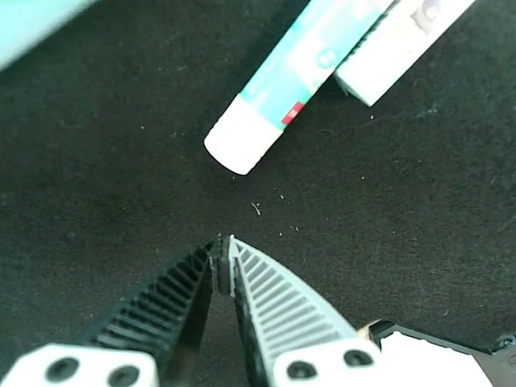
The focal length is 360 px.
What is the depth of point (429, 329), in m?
0.190
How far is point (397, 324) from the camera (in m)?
0.188
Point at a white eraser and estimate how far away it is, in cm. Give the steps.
Pixel: (403, 44)
Edge pixels: (382, 19), (420, 56)
Size in pixels = √((420 - 382)² + (56 - 19)²) = 53 px
Physical size ≈ 1.8 cm
Distance from the camera = focal length × physical size / size in pixels = 360 × 1.8 / 53 = 12.2 cm
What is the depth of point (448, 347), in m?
0.190
